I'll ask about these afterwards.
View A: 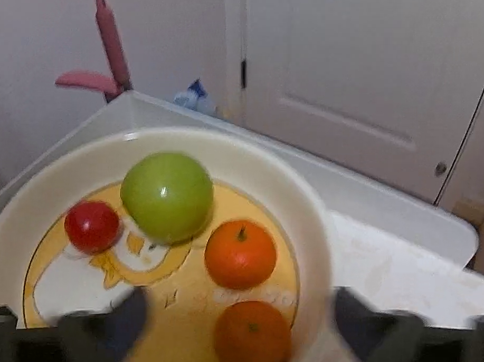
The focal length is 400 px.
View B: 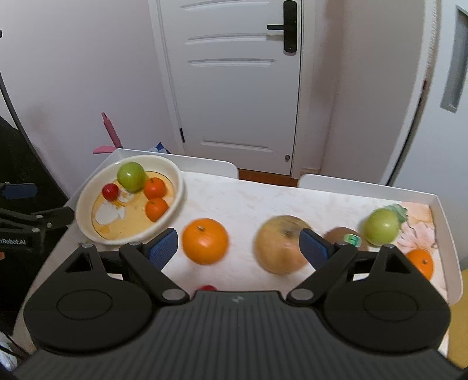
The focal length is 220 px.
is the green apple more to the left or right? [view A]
Left.
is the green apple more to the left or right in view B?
Left.
